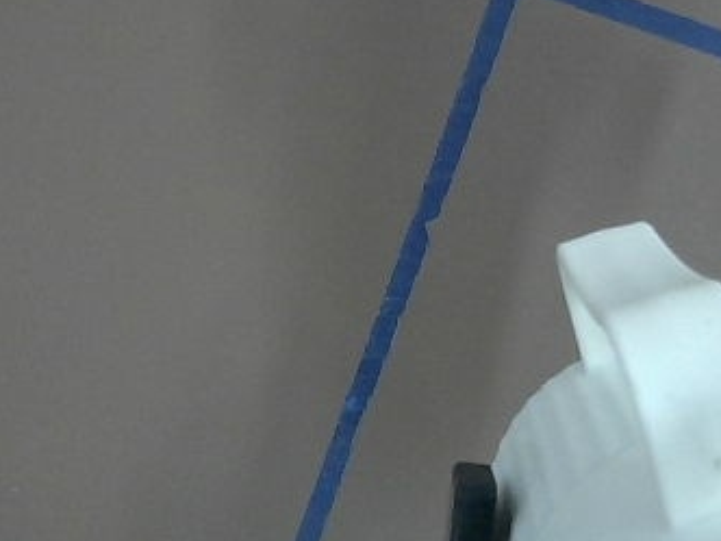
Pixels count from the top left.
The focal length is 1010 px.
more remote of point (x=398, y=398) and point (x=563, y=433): Point (x=398, y=398)
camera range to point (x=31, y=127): 40.4 cm
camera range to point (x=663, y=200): 38.3 cm
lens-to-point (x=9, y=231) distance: 41.6 cm
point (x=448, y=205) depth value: 39.3 cm
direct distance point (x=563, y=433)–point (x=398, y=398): 23.8 cm
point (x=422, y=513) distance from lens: 42.8 cm
